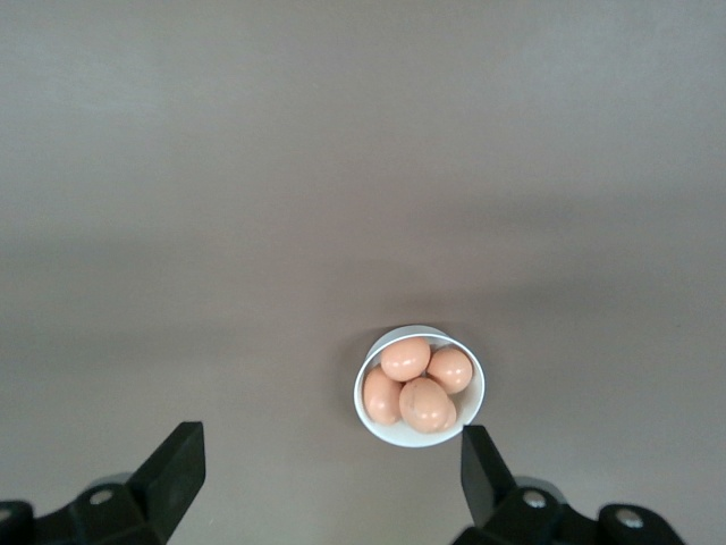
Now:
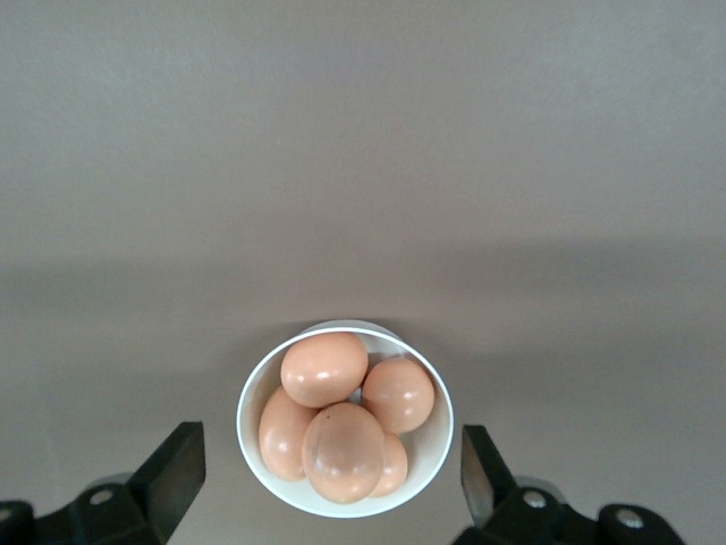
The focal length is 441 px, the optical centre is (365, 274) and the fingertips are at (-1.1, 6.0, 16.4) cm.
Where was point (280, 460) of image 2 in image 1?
[380, 413]
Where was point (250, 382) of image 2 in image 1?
[363, 369]
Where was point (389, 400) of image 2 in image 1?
[447, 374]
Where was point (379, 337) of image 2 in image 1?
[437, 337]
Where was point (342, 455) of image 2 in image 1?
[427, 406]
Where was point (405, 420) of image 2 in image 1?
[457, 386]
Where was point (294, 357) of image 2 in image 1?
[389, 353]
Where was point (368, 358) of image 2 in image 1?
[430, 348]
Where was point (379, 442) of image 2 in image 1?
[445, 398]
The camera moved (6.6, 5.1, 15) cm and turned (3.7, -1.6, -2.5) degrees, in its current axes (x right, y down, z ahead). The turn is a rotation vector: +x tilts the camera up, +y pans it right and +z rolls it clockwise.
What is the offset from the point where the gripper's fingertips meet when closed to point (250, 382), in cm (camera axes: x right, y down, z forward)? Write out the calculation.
Same point in image 1: (363, 369)
Lens distortion: small
Corrected for the turn = (363, 369) rotated by (-3.7, 1.6, 2.5) degrees = (371, 399)
Disparity in x = 371 - 250 = 121 px
Pixels from centre = 371 - 365 = 6 px
Depth = (focal length * move right - pixels from centre * move ahead) / disparity = (441 * 6.6 - 6 * 15) / 121 = (2910.6 - 90) / 121 = 2820.6 / 121 = 23.3 cm
Right of the camera = (x - centre x) * depth / focal length = (250 - 365) * 23.3 / 441 = -6.1 cm
Down from the camera = (y - centre y) * depth / focal length = (382 - 274) * 23.3 / 441 = 5.7 cm
Offset = (right, down, depth) - fingertips = (-6.1, 5.7, 23.3) - (-1.1, 6.0, 16.4) = (-5.0, -0.3, 6.9) cm
Is that point where the fingertips would close? no
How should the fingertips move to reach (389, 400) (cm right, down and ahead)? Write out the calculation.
Same point in image 1: (447, 374)
Lens distortion: small
Corrected for the turn = (447, 374) rotated by (-3.7, 1.6, 2.5) degrees = (456, 409)
Disparity in x = 456 - 389 = 67 px
Pixels from centre = 456 - 365 = 91 px
Depth = (focal length * move right - pixels from centre * move ahead) / disparity = (441 * 6.6 - 91 * 15) / 67 = (2910.6 - 1365) / 67 = 1545.6 / 67 = 23.1 cm
Right of the camera = (x - centre x) * depth / focal length = (389 - 365) * 23.1 / 441 = 1.3 cm
Down from the camera = (y - centre y) * depth / focal length = (400 - 274) * 23.1 / 441 = 6.6 cm
Offset = (right, down, depth) - fingertips = (1.3, 6.6, 23.1) - (-1.1, 6.0, 16.4) = (2.4, 0.6, 6.7) cm
Is that point where the fingertips would close? no
